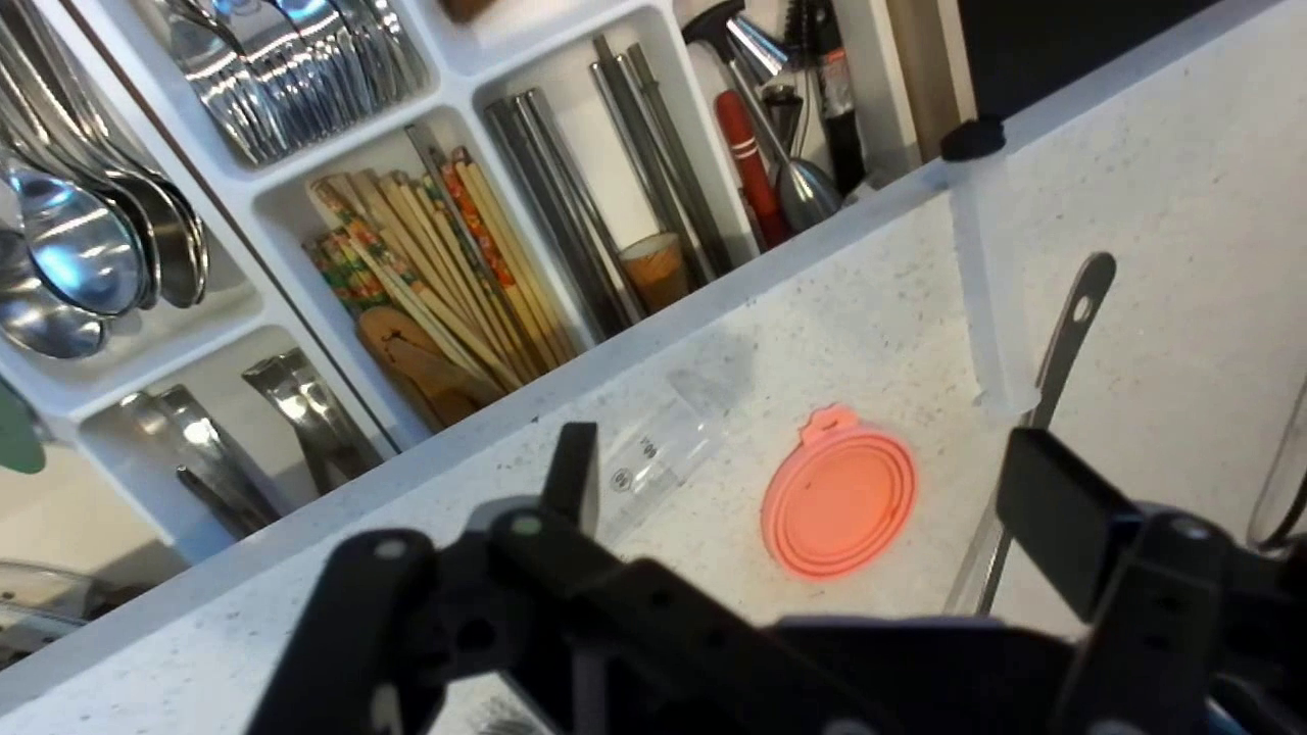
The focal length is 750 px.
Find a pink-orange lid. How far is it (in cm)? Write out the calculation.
Location: (839, 500)
Endpoints: (793, 572), (881, 430)
Span in pixels = √((881 - 793)² + (572 - 430)²) = 167 px
Real span ≈ 9.1 cm
Distance = focal length × real span / span in pixels = 750 × 9.1 / 167 = 40.9 cm
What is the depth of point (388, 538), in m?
0.11
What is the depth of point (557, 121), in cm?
43.7
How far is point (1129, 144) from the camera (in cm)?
38.8
